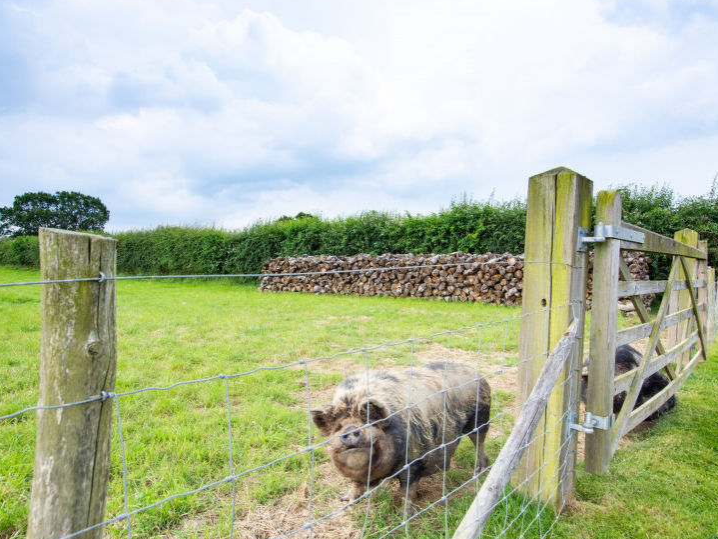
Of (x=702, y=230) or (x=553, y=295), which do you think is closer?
(x=553, y=295)

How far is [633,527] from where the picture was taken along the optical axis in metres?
2.55

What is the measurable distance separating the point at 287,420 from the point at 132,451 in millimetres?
1217

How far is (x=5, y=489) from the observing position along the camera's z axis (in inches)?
99.1

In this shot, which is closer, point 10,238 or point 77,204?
point 10,238

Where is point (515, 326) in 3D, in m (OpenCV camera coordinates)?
(2.97, 1.08, 7.93)

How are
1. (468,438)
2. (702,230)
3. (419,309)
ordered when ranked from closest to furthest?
(468,438) → (419,309) → (702,230)

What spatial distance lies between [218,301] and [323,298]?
316 centimetres

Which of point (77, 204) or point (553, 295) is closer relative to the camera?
point (553, 295)

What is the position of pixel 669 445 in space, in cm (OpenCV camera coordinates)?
(268, 152, 363)

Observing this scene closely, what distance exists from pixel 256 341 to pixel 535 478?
470cm

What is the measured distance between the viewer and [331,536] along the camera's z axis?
8.02 ft

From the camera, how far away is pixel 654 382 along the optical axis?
430cm

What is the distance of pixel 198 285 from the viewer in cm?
1695

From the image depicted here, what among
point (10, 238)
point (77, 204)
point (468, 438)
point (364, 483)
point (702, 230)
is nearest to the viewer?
point (364, 483)

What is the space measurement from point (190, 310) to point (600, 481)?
8591 millimetres

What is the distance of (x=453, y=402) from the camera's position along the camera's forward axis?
297 cm

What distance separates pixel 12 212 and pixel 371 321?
39699 millimetres

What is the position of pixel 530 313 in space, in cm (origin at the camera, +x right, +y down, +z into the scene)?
(110, 28, 269)

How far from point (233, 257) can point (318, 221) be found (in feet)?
15.1

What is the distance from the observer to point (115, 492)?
8.63 feet

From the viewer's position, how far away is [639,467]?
324cm

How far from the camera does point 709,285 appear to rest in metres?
7.18
